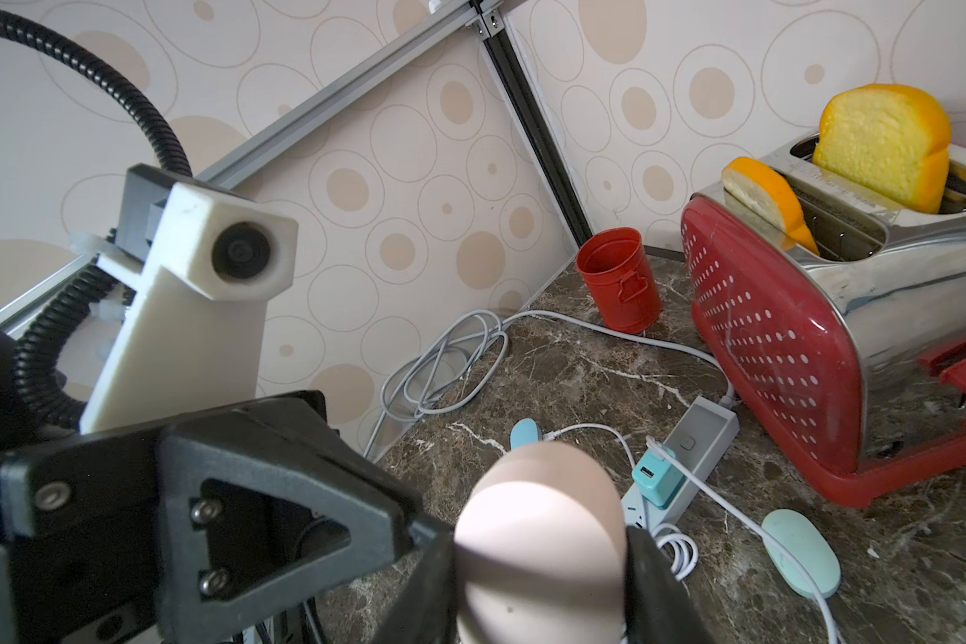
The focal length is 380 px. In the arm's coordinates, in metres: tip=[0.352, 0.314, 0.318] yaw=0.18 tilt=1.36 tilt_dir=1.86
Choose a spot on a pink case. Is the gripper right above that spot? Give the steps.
Pink case: at (540, 551)
Spot straight below the gripper: (542, 552)
Offset right in the image ~ 0.006 m
Offset up in the image ~ -0.006 m
Image right, in the arm's axes = (cos(yaw), sin(yaw)) = (cos(0.18), sin(0.18)) = (0.984, 0.179)
Image up, in the arm's axes = (-sin(yaw), cos(yaw)) = (-0.179, 0.984)
Move = offset right * image right + offset up * image up = 0.006 * (0.984, 0.179) + (-0.006) * (-0.179, 0.984) = (0.007, -0.005) m
Goal = tip + move = (0.352, 0.314) + (0.007, -0.005) = (0.359, 0.309) m
Distance to move = sqrt(0.007**2 + (-0.005)**2) = 0.009 m
Lined up (within 0.02 m)? 0.009 < 0.02, so yes
